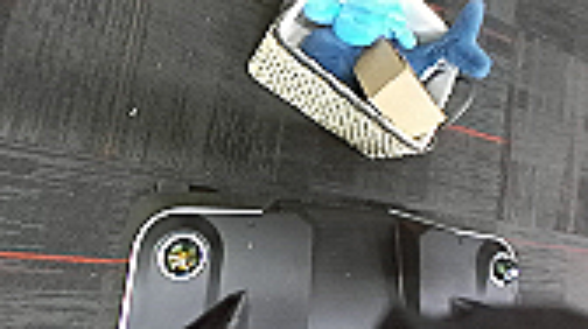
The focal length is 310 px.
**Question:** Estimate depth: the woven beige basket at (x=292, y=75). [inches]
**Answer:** 23.8 in

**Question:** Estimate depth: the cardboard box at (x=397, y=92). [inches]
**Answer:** 22.4 in

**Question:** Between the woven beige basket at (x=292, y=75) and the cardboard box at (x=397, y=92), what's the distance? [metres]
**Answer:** 0.198 m

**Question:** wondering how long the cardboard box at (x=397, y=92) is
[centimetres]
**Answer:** 21.3 cm

